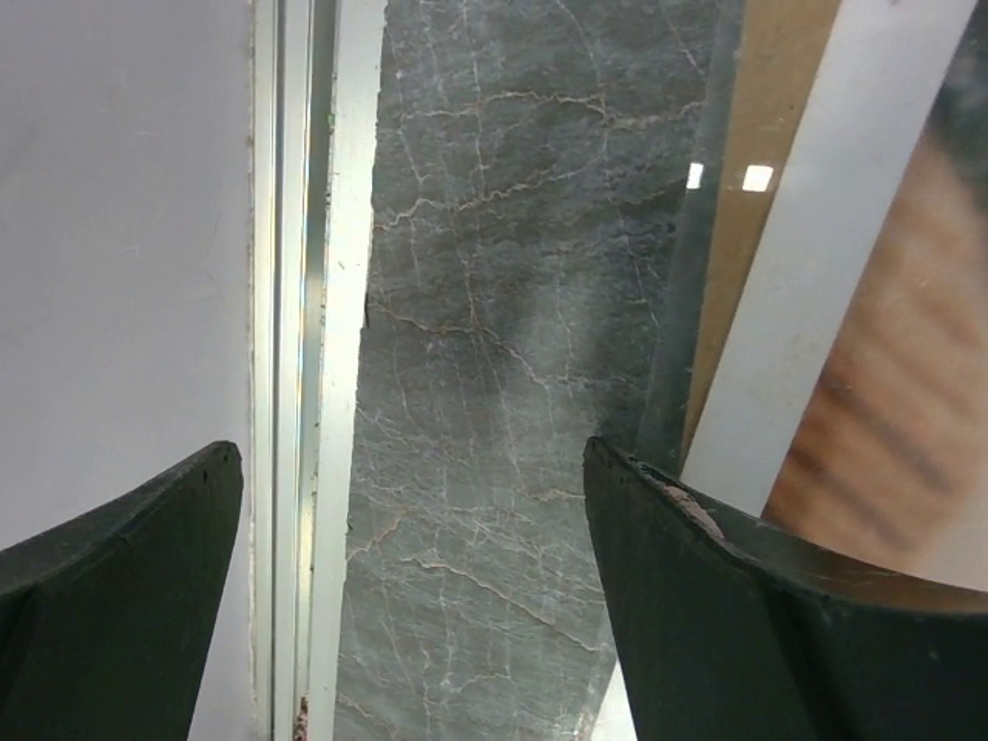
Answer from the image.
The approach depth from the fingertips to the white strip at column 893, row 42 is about twenty millimetres.
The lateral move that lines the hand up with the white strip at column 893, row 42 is seventy-three millimetres right.
